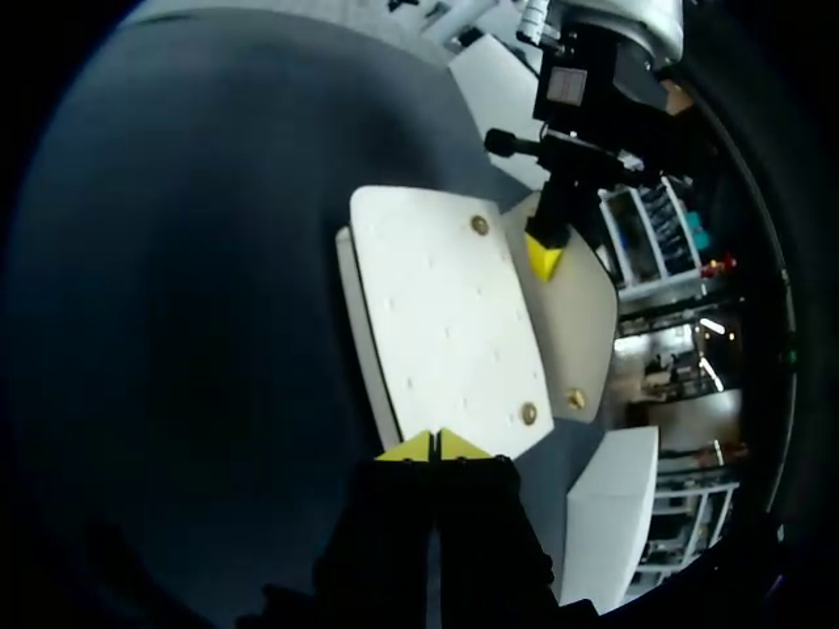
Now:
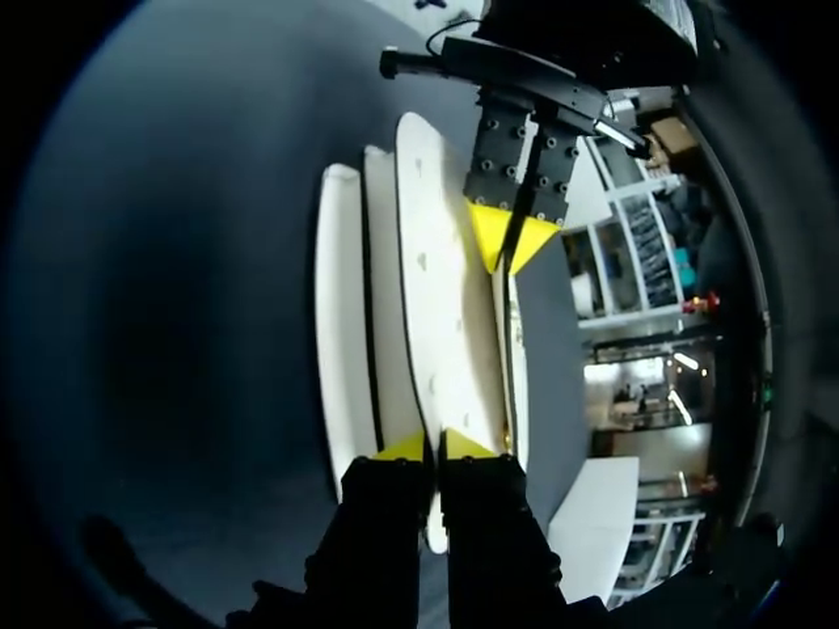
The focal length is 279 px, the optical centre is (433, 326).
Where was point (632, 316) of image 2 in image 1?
[652, 285]
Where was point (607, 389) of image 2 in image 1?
[639, 361]
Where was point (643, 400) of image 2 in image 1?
[674, 369]
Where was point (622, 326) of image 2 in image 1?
[644, 297]
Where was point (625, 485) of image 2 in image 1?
[644, 455]
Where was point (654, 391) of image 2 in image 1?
[685, 359]
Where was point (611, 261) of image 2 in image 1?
[625, 232]
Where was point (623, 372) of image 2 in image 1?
[652, 343]
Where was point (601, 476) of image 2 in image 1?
[620, 447]
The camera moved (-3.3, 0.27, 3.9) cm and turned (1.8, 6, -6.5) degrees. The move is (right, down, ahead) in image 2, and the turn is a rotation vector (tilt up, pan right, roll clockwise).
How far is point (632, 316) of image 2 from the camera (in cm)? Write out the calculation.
In image 1: (652, 285)
Lens distortion: too large to triangulate
Depth by eye ≈ 184.5 cm
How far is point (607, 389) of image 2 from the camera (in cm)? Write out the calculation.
In image 1: (639, 361)
Lens distortion: too large to triangulate
Depth by eye ≈ 331.7 cm
